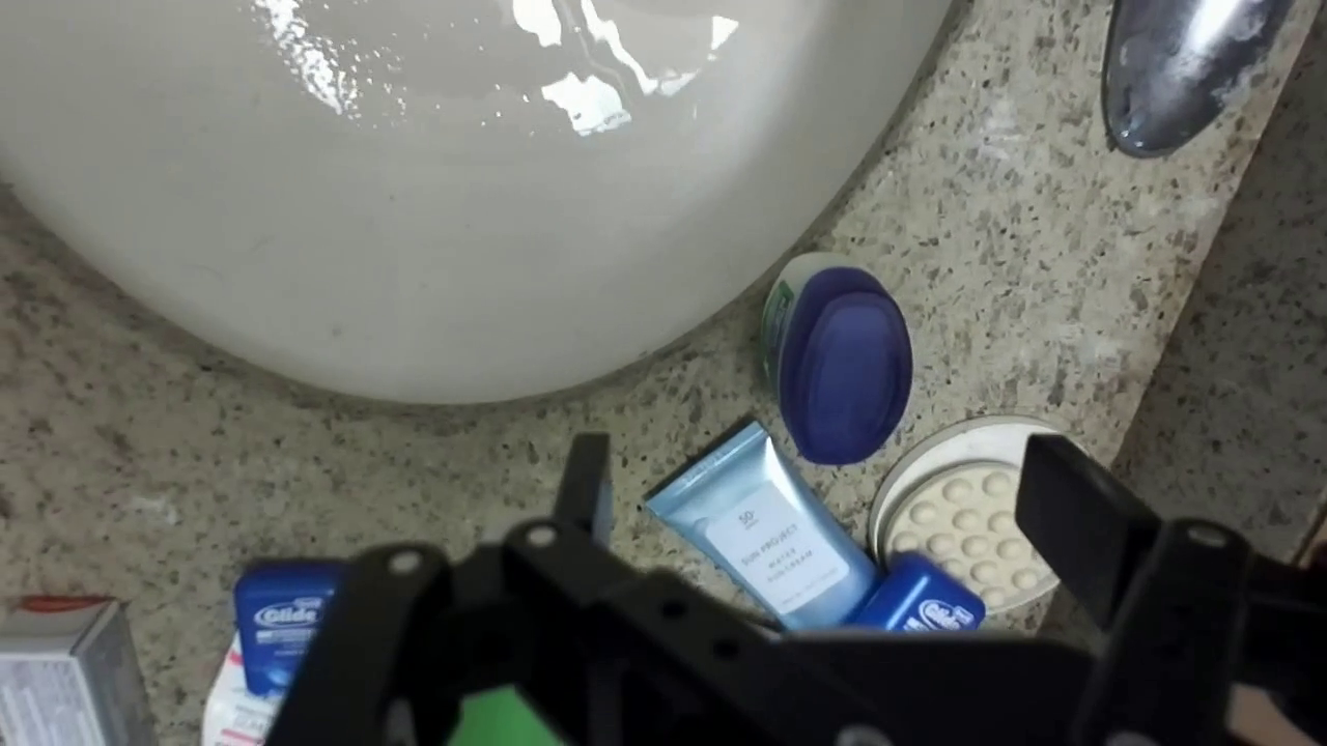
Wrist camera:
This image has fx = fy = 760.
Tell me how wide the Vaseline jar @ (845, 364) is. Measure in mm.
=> roughly 40 millimetres
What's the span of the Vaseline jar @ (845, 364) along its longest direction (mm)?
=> close to 62 millimetres
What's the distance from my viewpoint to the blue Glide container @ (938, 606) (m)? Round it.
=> Approximately 0.27 metres.
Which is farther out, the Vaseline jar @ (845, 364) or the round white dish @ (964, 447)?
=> My answer is the round white dish.
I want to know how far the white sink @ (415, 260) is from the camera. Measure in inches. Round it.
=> 10 inches, roughly.
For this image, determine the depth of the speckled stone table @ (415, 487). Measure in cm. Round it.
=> Roughly 28 centimetres from the viewpoint.
